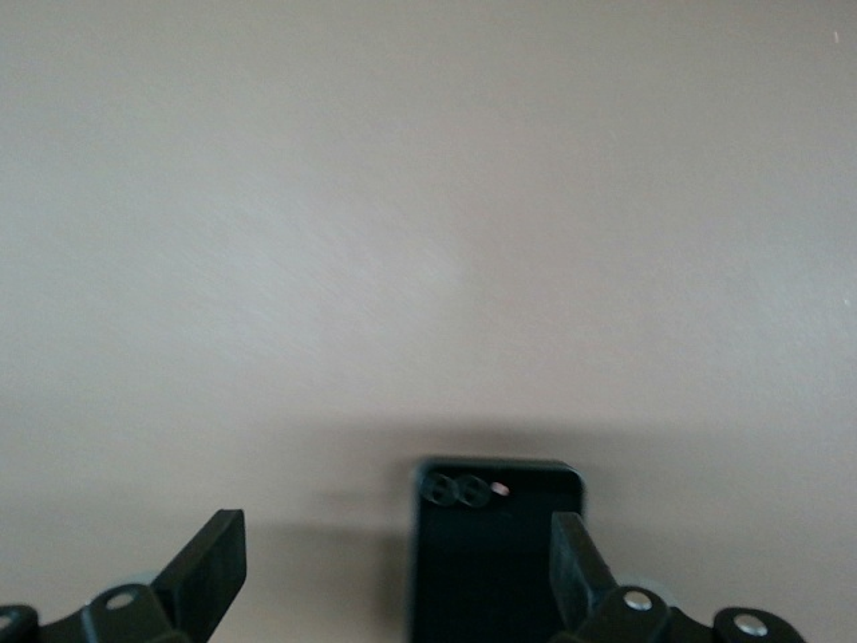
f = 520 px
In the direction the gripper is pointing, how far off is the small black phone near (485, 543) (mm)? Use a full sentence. The small black phone near (485, 543) lies ahead of the gripper tips, along the gripper axis, by 34 mm.
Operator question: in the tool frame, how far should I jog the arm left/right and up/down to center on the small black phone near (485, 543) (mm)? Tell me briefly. Move the gripper 31 mm right and 24 mm down.
